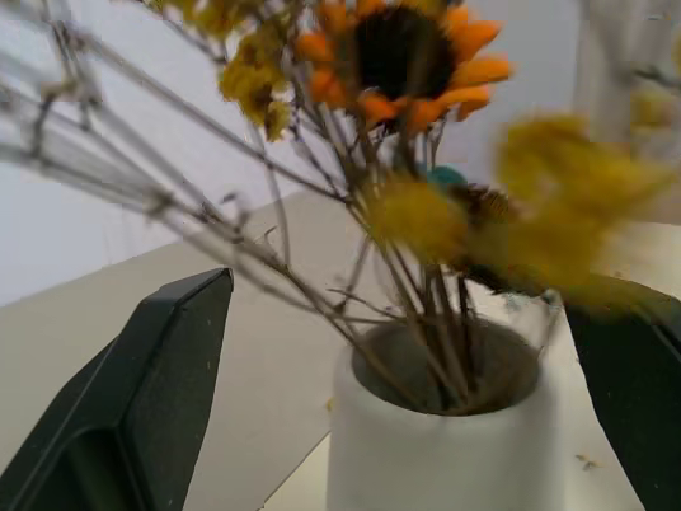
Compute the depth of the point at (277, 505) in camera coordinates. Measure in mm.
Approximately 275 millimetres.
In three-dimensional space, how far apart are the point at (59, 281) and the point at (522, 474) (mm)?
Approximately 576 millimetres.
Can you tell how far the point at (215, 355) is from the camera (mm)?
Approximately 95 millimetres.
Under 200 millimetres from the camera, the point at (483, 458)? True or false?
True.
Which of the point at (522, 474) or the point at (205, 418) is the shorter distance from the camera?
The point at (205, 418).
Give the depth of the point at (59, 281) relative to the camera. Measure in mm.
Approximately 568 millimetres.
What's the distance to the point at (511, 476) from the camera position (mm)?
Approximately 122 millimetres.
